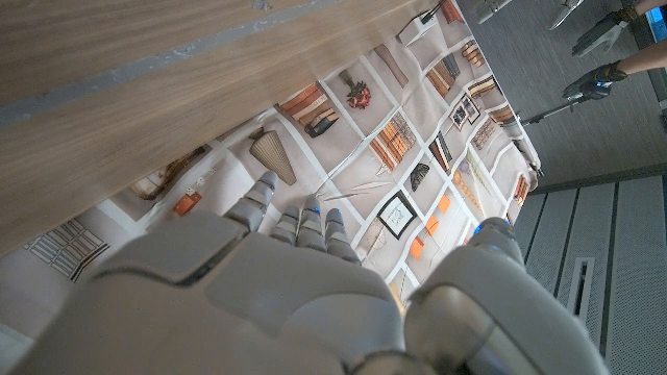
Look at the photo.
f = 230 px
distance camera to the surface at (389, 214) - 67.0 cm
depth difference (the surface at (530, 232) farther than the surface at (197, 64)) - 149.2 cm
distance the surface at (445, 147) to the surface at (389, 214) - 35.1 cm
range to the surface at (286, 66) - 40.5 cm
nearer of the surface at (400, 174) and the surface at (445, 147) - the surface at (400, 174)
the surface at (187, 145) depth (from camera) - 40.5 cm
